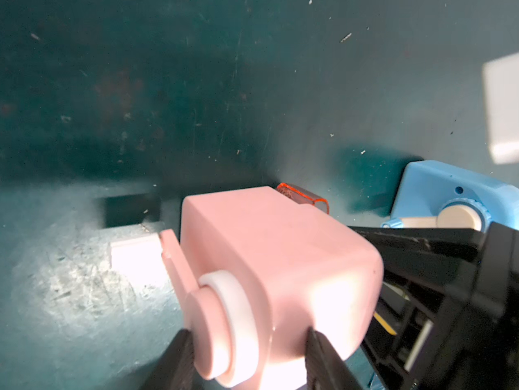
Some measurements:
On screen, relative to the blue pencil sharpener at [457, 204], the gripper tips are lower.
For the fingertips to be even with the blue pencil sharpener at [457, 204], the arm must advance 0.115 meters.
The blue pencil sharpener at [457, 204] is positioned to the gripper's right.
